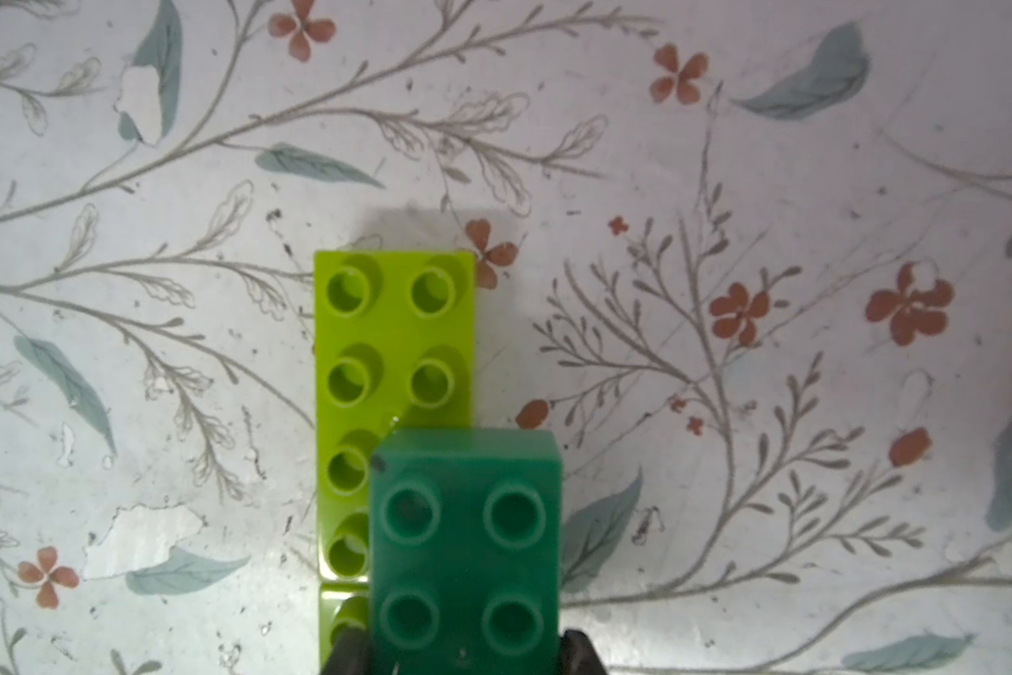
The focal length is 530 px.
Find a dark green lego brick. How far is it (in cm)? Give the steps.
Position in the image: (462, 485)
Edges: (372, 637), (557, 637)
Span in pixels = 557 - 372 = 185 px
Real span: about 3.0 cm
Distance from the camera = focal length * real span / span in pixels = 530 * 3.0 / 185 = 8.6 cm
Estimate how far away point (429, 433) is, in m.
0.102
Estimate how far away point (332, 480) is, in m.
0.110
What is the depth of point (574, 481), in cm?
12.4
